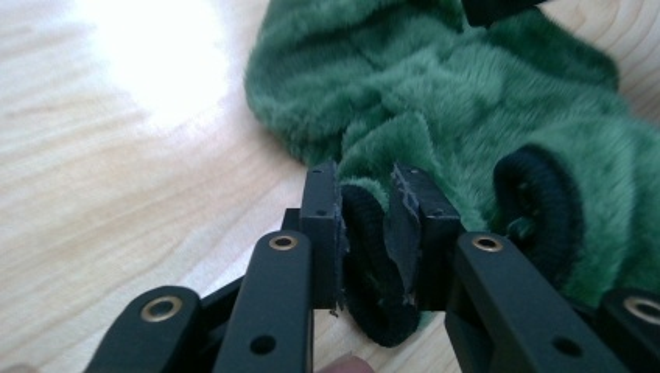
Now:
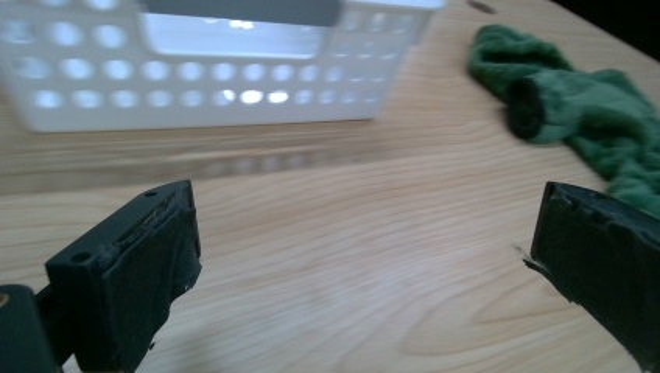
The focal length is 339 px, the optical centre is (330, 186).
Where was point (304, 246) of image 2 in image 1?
out of view
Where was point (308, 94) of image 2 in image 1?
out of view
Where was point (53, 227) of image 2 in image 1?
out of view
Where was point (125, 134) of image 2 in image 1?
out of view
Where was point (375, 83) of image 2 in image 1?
out of view
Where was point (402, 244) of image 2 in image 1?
out of view
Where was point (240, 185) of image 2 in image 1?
out of view
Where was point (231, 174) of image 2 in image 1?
out of view
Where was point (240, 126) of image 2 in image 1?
out of view
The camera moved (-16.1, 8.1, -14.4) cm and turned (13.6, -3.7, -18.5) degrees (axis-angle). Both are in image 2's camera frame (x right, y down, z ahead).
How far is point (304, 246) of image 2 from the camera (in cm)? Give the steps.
Same point in image 1: out of view, so can't triangulate
Depth ≈ 15.3 cm
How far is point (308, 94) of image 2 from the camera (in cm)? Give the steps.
Same point in image 1: out of view, so can't triangulate
Depth ≈ 19.4 cm
